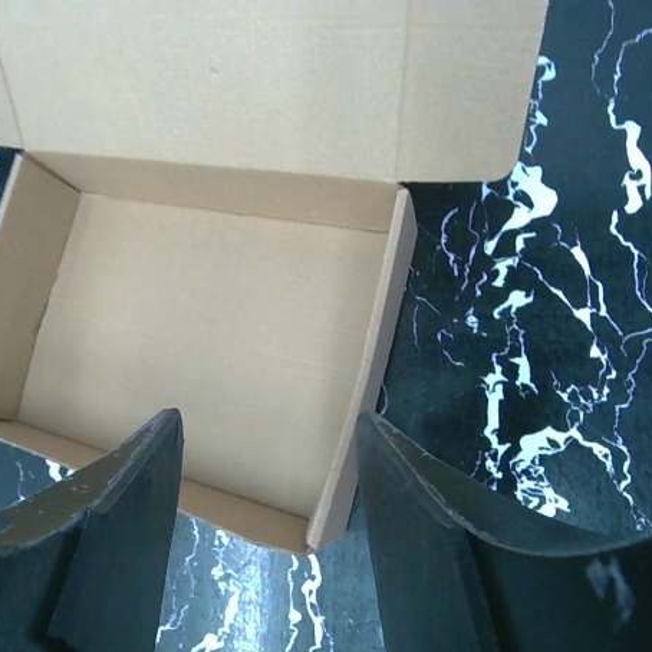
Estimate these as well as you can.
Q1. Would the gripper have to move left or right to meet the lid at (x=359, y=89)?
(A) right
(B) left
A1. A

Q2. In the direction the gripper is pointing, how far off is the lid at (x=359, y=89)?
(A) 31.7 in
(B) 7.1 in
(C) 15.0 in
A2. B

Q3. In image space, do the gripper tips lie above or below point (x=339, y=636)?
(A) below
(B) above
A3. B

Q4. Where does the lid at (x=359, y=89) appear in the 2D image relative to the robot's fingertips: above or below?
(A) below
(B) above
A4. B

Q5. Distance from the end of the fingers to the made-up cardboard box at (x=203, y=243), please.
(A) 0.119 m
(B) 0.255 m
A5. B

